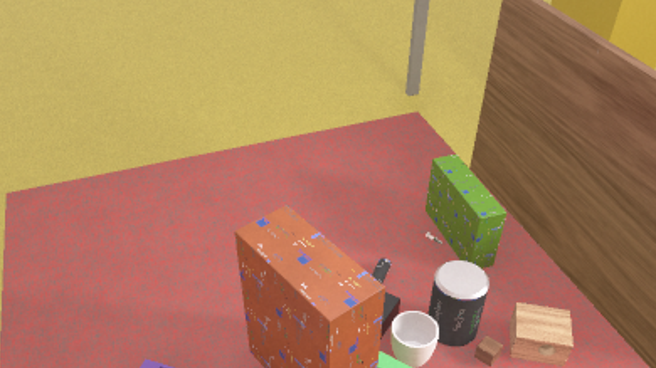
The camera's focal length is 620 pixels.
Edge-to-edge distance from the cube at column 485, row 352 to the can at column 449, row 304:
16 mm
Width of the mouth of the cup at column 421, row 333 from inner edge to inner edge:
59 mm
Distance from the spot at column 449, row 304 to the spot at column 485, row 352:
89 mm
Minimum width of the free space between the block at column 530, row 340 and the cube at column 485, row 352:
14 mm
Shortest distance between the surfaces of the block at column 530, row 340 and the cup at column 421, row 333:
107 mm
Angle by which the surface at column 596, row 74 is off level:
90 deg
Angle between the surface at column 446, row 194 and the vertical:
1 deg
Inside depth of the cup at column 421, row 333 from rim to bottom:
54 mm
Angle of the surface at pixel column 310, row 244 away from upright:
90 deg
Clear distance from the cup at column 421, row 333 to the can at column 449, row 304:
10 mm
